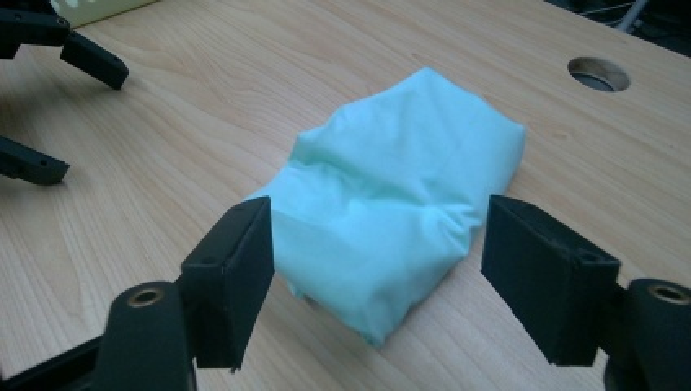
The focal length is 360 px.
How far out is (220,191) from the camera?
0.714ft

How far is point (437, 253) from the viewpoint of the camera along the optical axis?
0.168 m

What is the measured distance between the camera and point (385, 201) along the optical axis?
18.9cm

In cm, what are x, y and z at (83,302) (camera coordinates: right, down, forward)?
(-13.0, 5.3, 17.5)

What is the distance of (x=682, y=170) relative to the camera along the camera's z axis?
0.777ft

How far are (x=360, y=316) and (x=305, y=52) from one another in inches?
9.52

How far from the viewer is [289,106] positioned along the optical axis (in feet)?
0.869

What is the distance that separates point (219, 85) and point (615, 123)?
0.995 ft

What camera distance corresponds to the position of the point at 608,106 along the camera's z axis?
27.5cm

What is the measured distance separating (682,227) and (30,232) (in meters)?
0.379

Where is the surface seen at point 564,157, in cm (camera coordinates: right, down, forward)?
(15.0, -2.6, 24.1)

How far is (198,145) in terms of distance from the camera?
0.787 feet

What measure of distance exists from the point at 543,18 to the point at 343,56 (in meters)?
0.215

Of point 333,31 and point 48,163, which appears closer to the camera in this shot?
point 48,163

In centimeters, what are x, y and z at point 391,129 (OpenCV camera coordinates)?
(2.5, -3.5, 18.8)

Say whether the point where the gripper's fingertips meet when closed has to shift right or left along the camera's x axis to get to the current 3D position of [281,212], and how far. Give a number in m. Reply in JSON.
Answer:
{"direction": "left", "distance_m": 0.040}

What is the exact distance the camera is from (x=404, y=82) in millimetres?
196

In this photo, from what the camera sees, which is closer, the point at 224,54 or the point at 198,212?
the point at 198,212

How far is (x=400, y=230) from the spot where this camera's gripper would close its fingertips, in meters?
0.064

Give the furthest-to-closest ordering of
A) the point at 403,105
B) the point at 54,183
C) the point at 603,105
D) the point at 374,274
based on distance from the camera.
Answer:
1. the point at 603,105
2. the point at 54,183
3. the point at 403,105
4. the point at 374,274

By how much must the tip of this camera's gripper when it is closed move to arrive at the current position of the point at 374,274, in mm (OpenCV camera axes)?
(4, 27, 38)

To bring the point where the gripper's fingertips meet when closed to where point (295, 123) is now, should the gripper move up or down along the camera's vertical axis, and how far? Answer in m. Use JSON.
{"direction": "up", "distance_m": 0.059}

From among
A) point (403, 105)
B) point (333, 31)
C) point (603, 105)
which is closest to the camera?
point (403, 105)

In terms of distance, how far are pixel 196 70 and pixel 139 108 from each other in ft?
0.183

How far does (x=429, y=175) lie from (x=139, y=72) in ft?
0.820

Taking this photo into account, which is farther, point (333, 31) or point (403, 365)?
point (333, 31)

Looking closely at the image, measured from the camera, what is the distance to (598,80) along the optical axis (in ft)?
1.010
